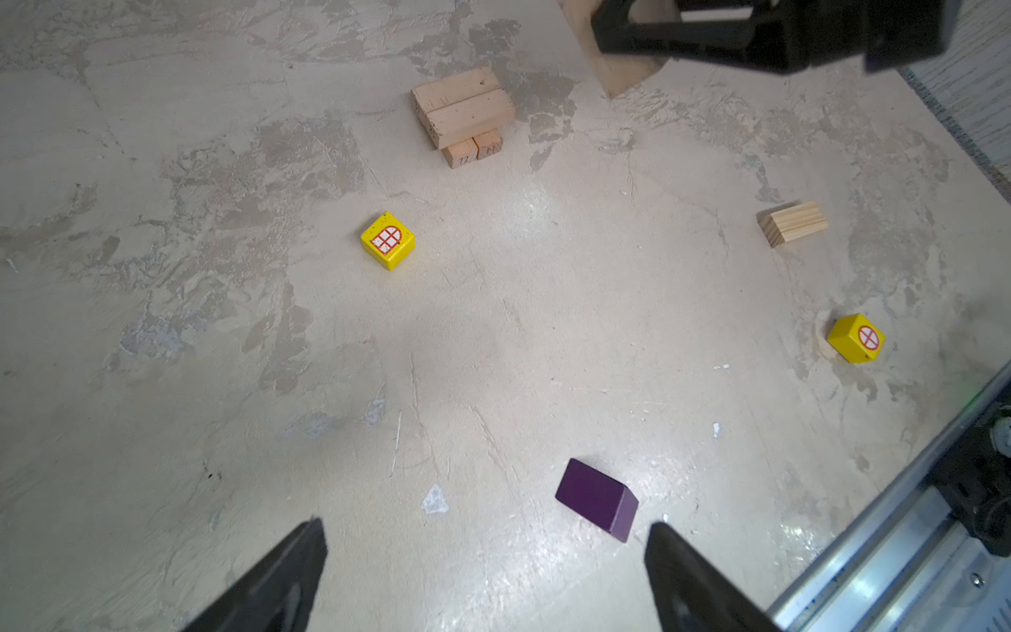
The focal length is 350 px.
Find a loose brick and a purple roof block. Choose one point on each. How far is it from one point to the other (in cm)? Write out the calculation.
Loose brick: pixel (793, 223), depth ≈ 34.1 cm
Purple roof block: pixel (598, 499), depth ≈ 23.7 cm
Gap across the image ≈ 29.6 cm
Depth gap = 34.1 − 23.7 = 10.4 cm
Distance = √(gap across the image² + depth gap²) = √(29.6² + 10.4²) = 31.4 cm
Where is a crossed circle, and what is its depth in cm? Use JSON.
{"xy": [869, 337], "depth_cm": 31.0}
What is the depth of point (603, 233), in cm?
32.0
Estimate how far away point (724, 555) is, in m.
0.26
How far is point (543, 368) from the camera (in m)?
0.28
